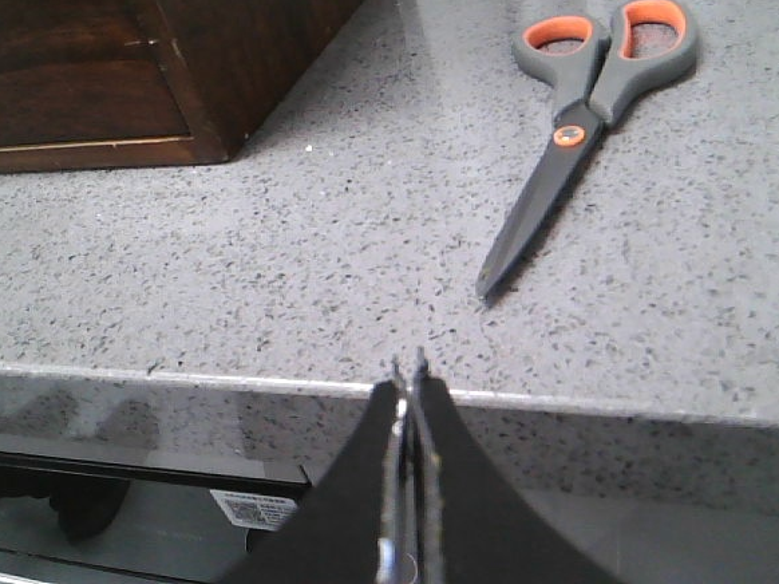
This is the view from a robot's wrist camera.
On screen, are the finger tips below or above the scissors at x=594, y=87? below
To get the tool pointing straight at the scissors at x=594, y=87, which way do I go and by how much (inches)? 2.9 in to the right, 1.6 in up
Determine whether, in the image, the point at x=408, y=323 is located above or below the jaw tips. above
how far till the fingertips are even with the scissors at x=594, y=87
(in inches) 6.3 in
